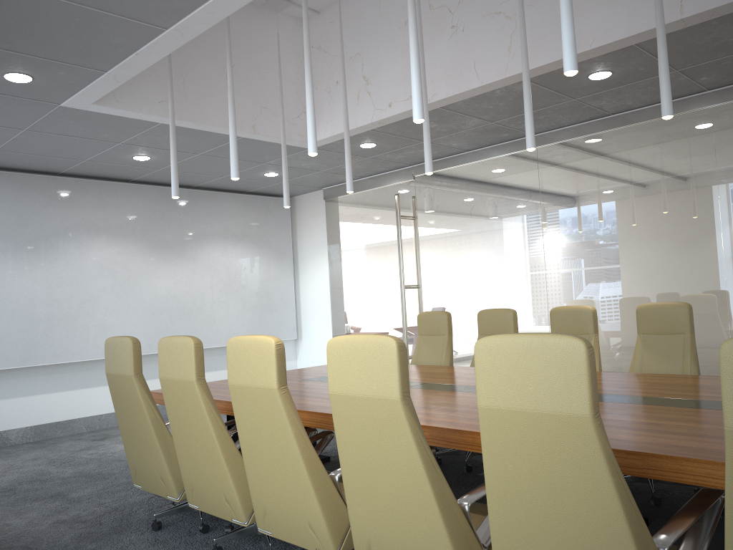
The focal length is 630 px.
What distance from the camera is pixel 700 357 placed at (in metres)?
6.61

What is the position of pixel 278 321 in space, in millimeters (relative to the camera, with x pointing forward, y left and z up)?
(10853, 1499, -789)

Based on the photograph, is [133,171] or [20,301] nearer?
[20,301]

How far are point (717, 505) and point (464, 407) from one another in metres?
1.50

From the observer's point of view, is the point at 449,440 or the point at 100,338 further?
the point at 100,338

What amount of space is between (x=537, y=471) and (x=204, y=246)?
8432 millimetres

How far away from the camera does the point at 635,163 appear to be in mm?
7066

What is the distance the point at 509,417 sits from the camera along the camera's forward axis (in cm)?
220

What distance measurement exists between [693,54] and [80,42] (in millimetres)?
4932

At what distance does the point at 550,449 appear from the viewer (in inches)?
83.3

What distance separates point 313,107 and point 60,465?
4813mm

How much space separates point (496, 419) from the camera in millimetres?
2240

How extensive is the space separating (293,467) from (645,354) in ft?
11.0

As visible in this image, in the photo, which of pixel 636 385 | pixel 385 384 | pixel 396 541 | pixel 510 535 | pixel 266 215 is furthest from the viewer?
pixel 266 215

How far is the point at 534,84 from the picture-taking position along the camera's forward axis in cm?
597

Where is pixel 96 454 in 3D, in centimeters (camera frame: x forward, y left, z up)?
(719, 306, -203)

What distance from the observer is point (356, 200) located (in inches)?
401

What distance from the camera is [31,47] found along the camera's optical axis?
4.56 m

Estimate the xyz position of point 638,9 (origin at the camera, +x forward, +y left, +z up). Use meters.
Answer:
(4.89, -2.09, 2.04)

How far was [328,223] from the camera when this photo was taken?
1066 cm

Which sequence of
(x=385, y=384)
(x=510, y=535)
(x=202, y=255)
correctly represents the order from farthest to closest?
(x=202, y=255) → (x=385, y=384) → (x=510, y=535)

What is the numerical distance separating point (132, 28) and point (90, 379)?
5.83 metres

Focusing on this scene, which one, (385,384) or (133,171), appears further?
(133,171)
